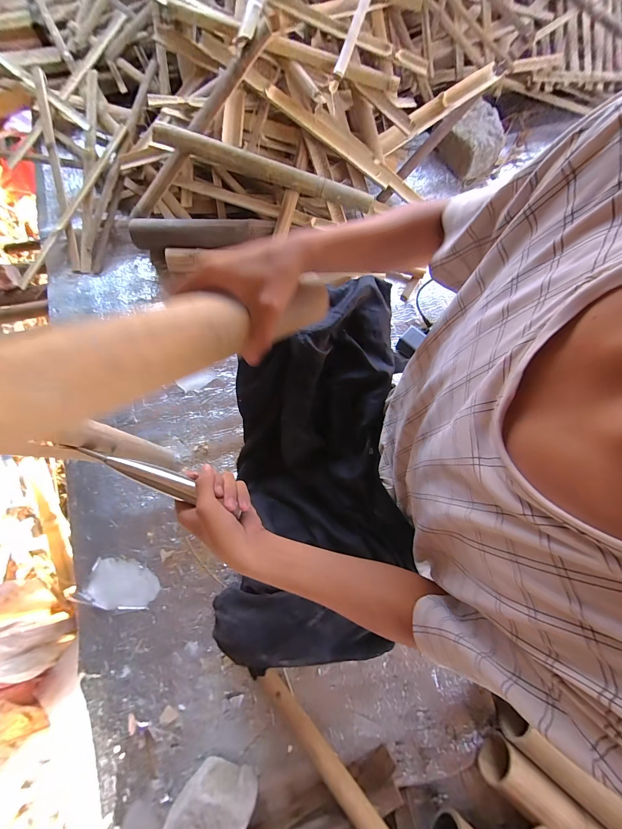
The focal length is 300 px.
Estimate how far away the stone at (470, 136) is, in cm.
86.4
